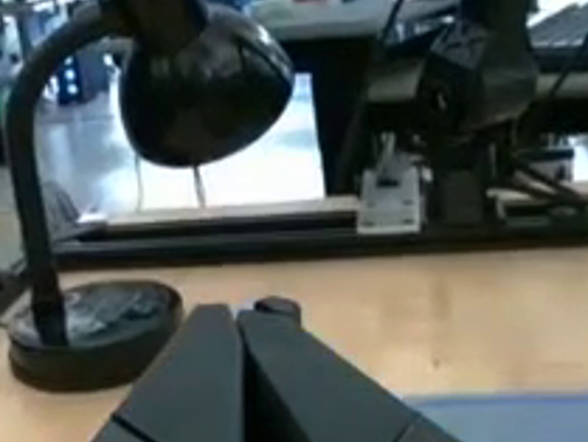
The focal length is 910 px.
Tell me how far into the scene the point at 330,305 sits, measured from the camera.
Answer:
0.679 m
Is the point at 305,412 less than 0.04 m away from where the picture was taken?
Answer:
no
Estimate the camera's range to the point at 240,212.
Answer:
0.863 m
